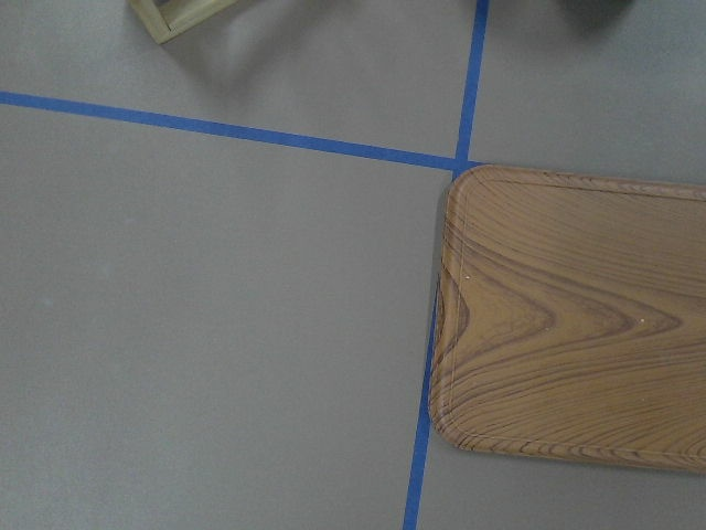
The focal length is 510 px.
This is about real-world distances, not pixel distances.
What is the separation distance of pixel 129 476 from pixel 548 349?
330mm

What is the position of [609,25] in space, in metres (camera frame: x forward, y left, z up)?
(0.416, -0.208, 0.197)

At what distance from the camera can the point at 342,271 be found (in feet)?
1.31

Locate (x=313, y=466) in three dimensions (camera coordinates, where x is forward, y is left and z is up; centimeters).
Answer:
(38.9, 3.0, -15.0)

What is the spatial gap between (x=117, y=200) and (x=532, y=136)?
33.3 cm

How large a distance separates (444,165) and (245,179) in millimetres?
158

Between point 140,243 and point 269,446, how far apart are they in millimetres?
187

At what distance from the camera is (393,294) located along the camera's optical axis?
0.40 meters

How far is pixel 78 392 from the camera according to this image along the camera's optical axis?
393 millimetres

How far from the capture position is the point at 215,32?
1.367 feet

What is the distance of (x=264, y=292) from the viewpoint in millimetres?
399

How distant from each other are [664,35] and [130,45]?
434mm

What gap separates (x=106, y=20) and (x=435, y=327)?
363mm

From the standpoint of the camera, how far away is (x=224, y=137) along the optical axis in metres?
0.41

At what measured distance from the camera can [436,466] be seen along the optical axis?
1.273ft

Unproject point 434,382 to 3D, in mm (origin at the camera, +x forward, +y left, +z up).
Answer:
(385, -60, -86)

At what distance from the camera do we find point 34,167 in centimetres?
40.8

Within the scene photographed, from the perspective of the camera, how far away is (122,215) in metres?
0.40
